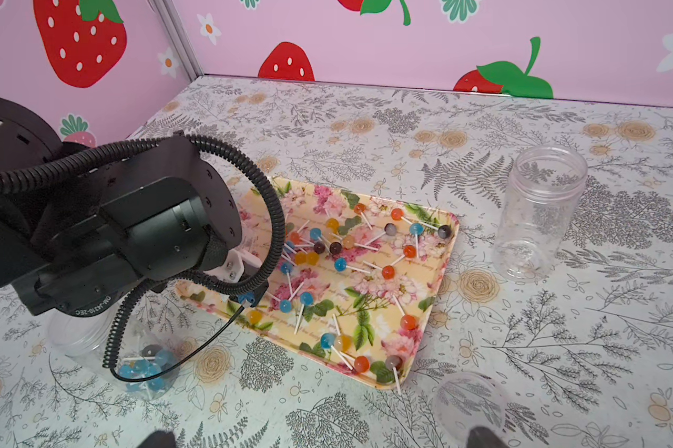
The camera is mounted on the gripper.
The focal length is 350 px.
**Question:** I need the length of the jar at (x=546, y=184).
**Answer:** Around 12.4 cm.

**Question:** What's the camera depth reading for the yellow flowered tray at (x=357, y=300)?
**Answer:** Around 38.2 cm.

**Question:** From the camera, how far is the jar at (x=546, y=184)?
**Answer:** Around 29.6 cm.

